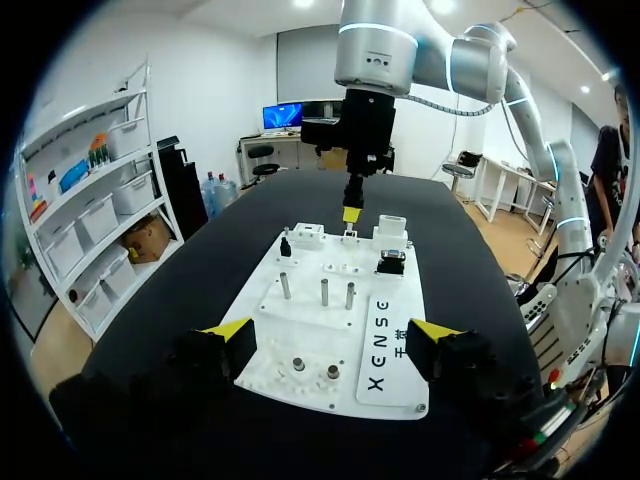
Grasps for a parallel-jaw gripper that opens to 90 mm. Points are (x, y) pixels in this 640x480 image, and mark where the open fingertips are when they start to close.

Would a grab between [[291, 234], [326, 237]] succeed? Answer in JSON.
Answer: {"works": true}

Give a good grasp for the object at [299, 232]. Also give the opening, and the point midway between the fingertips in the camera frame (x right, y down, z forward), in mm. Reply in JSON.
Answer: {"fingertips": [[288, 234], [329, 237]], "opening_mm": 77, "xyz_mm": [-39, -16, 389]}

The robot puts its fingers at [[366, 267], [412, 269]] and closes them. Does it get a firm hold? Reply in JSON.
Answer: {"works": true}

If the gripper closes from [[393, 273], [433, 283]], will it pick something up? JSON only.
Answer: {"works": false, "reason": "finger_hits_object"}

